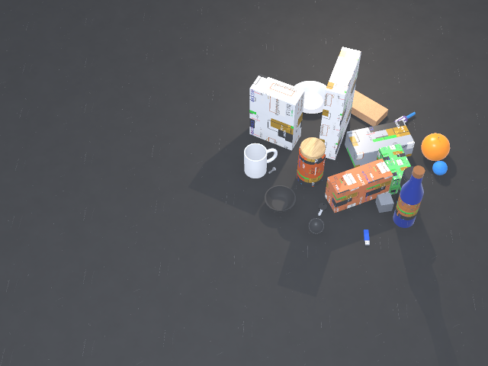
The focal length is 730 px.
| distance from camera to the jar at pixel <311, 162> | 2.03 m. |
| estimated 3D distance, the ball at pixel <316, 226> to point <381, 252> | 0.19 m. |
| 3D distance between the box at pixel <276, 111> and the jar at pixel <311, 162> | 0.19 m. |
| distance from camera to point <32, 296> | 1.93 m. |
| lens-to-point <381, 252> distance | 2.01 m. |
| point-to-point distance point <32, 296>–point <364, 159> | 1.01 m. |
